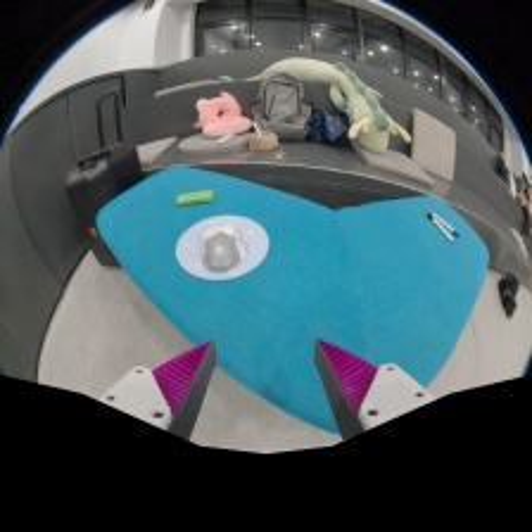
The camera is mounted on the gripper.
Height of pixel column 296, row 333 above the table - 0.0 cm.
